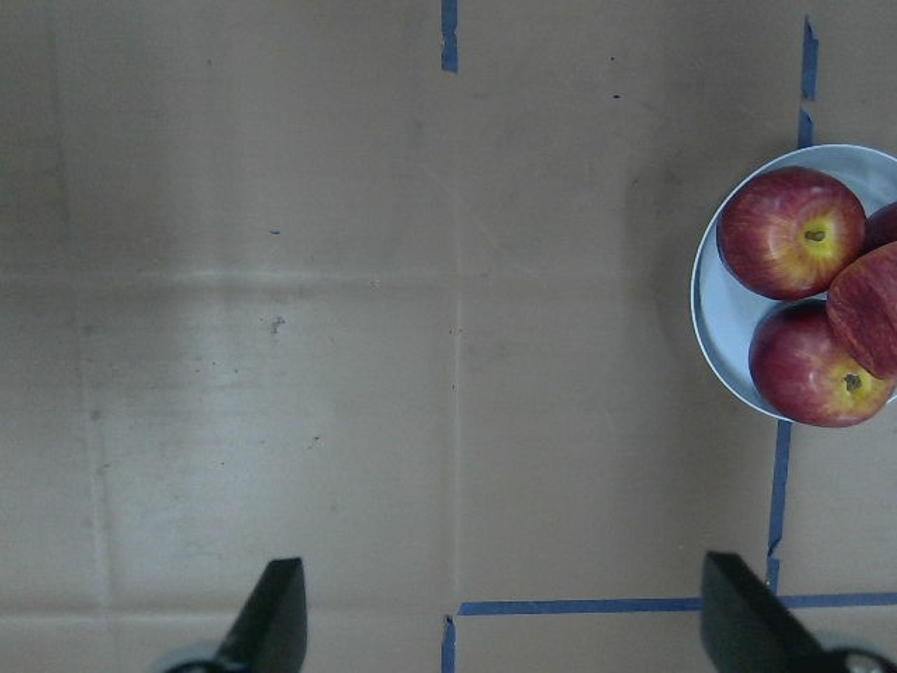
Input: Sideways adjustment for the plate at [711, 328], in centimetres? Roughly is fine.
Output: right 16 centimeters
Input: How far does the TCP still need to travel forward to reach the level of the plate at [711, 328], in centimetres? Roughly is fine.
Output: 28 centimeters
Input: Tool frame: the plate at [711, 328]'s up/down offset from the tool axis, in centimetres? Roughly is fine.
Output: up 4 centimeters
